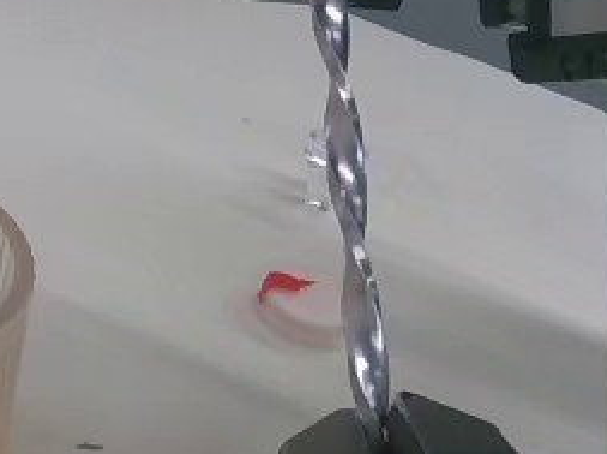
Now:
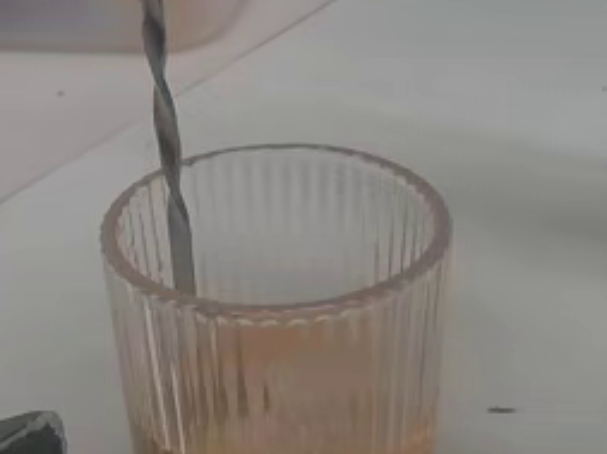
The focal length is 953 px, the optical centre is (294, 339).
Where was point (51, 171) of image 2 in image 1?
out of view
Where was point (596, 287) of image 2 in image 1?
[202, 325]
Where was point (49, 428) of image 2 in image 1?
on the gripper
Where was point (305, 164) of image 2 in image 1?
out of view
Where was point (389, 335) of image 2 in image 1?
out of view
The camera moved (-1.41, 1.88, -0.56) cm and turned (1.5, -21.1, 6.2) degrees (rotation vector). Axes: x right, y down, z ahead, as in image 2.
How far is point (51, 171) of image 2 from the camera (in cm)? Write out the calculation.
Same point in image 1: out of view, so can't triangulate
Estimated depth ≈ 41.6 cm
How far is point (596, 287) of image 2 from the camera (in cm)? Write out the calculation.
Same point in image 1: (202, 325)
Lens distortion: small
With the camera's turn undone = (202, 325) rotated by (-1.5, 21.1, -6.2) degrees = (560, 341)
Parallax in y = 341 - 287 = 54 px
Pixels from centre = 341 - 339 = 2 px
Depth = (focal length · move down - pixels from centre · move ahead) / parallax = (953 · 1.88 - 2 · (-0.56)) / 54 = (1791.64 - (-1.12)) / 54 = 1792.76 / 54 = 33.2 cm
